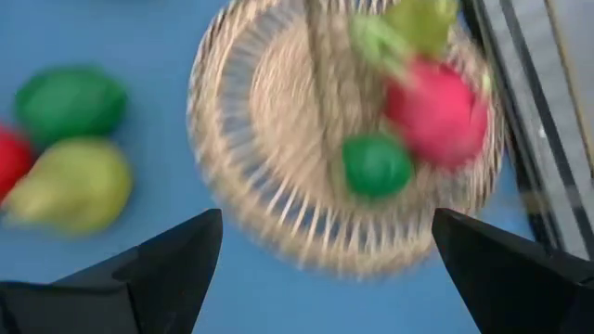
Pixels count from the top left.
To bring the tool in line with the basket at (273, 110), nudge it left.
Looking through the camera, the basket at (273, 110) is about 12.8 in away.
